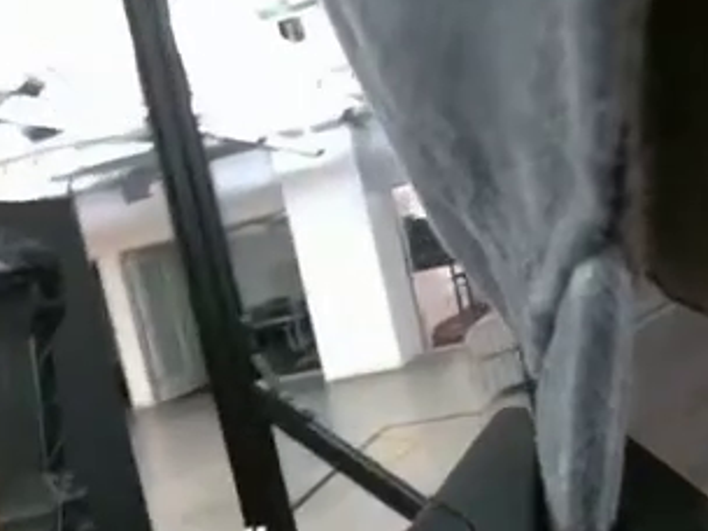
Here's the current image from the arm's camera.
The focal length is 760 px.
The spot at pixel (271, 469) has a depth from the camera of 69.0 centimeters.
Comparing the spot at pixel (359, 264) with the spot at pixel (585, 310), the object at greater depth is the spot at pixel (359, 264).
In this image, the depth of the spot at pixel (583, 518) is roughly 7.2 centimeters.
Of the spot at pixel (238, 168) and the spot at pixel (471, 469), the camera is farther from the spot at pixel (238, 168).
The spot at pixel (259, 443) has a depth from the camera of 69.0 centimeters.
